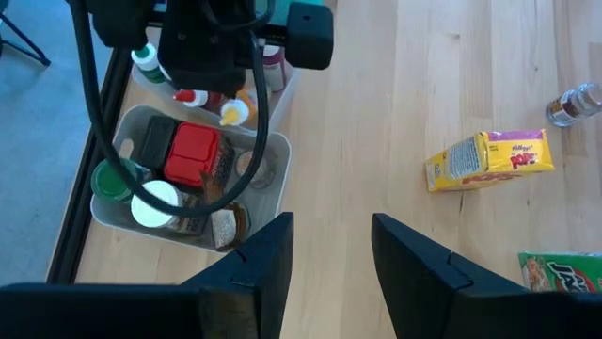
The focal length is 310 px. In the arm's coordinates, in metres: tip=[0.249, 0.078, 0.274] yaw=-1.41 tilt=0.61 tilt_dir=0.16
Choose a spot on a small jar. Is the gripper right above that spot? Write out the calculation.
Small jar: at (578, 104)
Where the gripper would land: (313, 246)
Gap right in the image ≈ 0.339 m
Gap up in the image ≈ 0.171 m
Image right, in the arm's axes = (cos(yaw), sin(yaw)) = (cos(-1.41), sin(-1.41)) = (0.160, -0.987)
Image up, in the arm's axes = (-sin(yaw), cos(yaw)) = (0.987, 0.160)
Move = gap right · image right + gap up · image up = 0.339 · (0.160, -0.987) + 0.171 · (0.987, 0.160) = (0.223, -0.307) m
New position = tip + move = (0.249, 0.078) + (0.223, -0.307) = (0.472, -0.229) m
Length of the move = √(0.223² + (-0.307)²) = 0.379 m
Lined up (within 0.02 m)? 0.379 ≥ 0.02, so no
